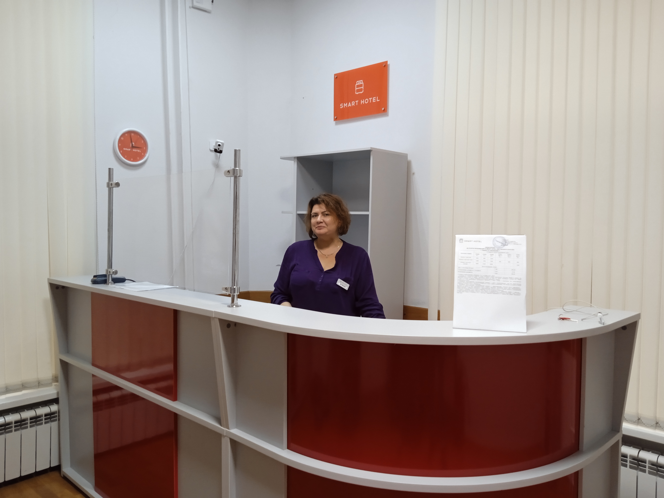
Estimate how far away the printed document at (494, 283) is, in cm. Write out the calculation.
Edges: (489, 234), (489, 330)
Physical size ≈ 29.5 cm
Apparent size = 330 - 234 = 96 px
Focal length ≈ 540 px
Distance from the camera = focal length * physical size / apparent size = 540 * 29.5 / 96 = 165.9 cm
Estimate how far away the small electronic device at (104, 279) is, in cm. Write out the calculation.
Edges: (90, 280), (129, 279)
Physical size ≈ 19.8 cm
Apparent size = sqrt((129 - 90)^2 + (280 - 279)^2) = 39 px
Distance from the camera = focal length * physical size / apparent size = 540 * 19.8 / 39 = 274.2 cm
